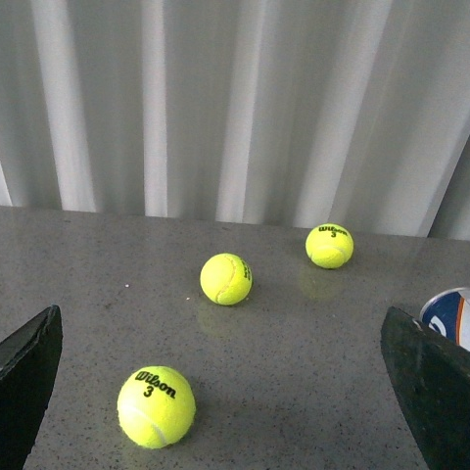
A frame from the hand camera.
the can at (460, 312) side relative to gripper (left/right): right
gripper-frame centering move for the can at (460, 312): right by 251 mm, down by 170 mm
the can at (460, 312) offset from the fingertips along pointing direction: 202 mm
